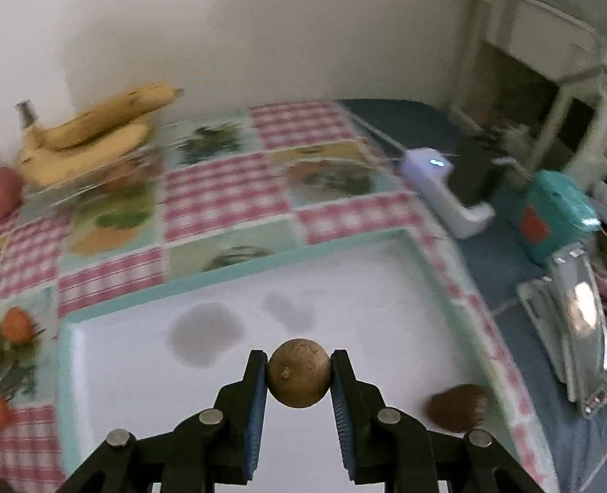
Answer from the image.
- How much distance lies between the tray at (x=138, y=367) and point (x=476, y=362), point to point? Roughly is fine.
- about 25 centimeters
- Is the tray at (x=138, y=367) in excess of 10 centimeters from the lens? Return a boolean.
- true
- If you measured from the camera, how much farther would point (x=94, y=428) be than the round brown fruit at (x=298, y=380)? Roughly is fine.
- about 6 centimeters
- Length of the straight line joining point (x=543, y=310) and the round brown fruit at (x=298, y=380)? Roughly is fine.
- about 28 centimeters
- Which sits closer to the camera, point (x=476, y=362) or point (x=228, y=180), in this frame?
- point (x=476, y=362)
